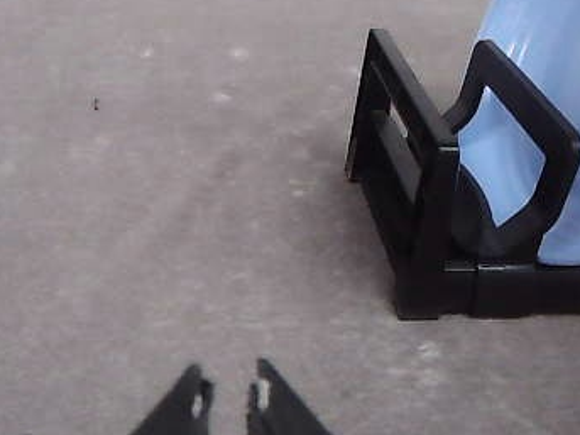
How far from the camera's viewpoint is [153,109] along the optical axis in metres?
0.460

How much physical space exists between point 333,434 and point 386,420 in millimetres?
20

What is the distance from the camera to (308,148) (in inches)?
17.12

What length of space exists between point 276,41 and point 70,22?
0.157 metres

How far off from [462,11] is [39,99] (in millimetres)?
372

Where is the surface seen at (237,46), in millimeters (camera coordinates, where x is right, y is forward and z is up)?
(-38, 555, 124)

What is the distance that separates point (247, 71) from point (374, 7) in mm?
183

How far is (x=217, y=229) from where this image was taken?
1.182 feet

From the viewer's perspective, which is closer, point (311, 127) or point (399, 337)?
point (399, 337)

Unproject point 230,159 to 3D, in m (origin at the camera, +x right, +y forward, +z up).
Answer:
(-0.032, 0.415, 0.031)

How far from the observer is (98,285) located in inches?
12.50

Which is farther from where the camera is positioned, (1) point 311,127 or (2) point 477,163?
(1) point 311,127

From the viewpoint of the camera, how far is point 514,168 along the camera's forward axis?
1.195 feet

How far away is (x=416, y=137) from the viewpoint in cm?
30.4

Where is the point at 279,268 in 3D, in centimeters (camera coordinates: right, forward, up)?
(-0.5, 34.0, -2.2)

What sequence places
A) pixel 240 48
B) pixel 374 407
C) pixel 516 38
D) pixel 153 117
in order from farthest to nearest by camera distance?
pixel 240 48
pixel 153 117
pixel 516 38
pixel 374 407

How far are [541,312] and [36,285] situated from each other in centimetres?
21.0

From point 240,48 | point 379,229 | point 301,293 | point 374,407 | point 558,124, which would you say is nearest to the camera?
point 374,407

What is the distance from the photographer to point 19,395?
26.4cm

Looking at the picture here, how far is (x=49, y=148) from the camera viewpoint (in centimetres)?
40.8

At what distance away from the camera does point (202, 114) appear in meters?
0.459

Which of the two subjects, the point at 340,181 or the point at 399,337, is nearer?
the point at 399,337

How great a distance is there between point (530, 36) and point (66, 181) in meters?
0.247
